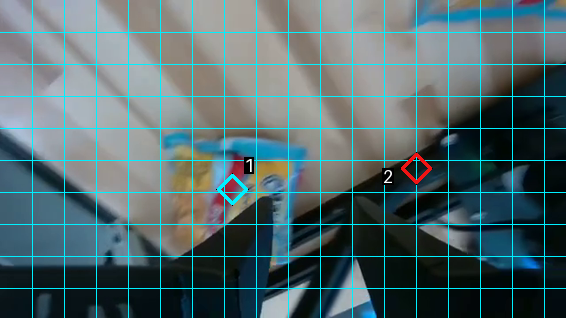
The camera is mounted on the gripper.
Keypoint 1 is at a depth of 24.1 cm.
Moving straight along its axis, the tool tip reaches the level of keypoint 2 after 14.8 cm.
